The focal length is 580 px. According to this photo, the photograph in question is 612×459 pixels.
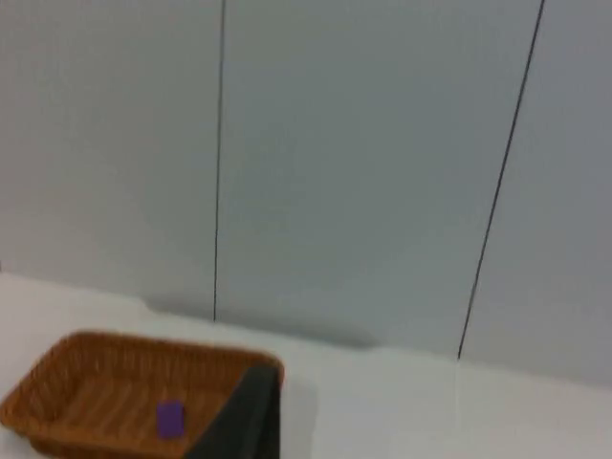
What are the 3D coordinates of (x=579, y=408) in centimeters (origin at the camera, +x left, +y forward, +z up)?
(-38.5, 82.4, -22.8)

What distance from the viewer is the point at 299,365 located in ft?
2.828

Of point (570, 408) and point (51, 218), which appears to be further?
point (51, 218)

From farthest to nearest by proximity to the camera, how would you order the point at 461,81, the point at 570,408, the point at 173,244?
1. the point at 173,244
2. the point at 570,408
3. the point at 461,81

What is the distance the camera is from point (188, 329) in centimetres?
93.2

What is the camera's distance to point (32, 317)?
92.2cm

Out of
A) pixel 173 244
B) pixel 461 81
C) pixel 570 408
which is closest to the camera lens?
pixel 461 81

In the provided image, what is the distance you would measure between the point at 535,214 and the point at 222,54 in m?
0.477

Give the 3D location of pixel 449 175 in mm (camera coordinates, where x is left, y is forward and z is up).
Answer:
(-196, 791, 96)

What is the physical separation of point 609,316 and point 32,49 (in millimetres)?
911

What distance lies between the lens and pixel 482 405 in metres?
0.810

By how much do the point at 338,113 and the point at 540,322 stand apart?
0.423m

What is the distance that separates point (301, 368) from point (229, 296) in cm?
19.0

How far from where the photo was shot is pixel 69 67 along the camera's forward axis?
0.860 metres

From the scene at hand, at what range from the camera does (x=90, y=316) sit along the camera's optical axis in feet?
3.079

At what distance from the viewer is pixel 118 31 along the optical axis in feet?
2.705

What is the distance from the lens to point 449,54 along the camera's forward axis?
0.730 m

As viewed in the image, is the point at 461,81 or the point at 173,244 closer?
the point at 461,81

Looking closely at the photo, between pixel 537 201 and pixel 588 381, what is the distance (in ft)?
0.988

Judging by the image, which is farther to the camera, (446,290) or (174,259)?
(174,259)

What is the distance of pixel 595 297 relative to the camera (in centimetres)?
82.0

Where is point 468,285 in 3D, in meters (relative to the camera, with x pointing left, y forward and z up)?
(-0.239, 0.855, -0.058)

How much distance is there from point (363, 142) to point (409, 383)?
0.351 m
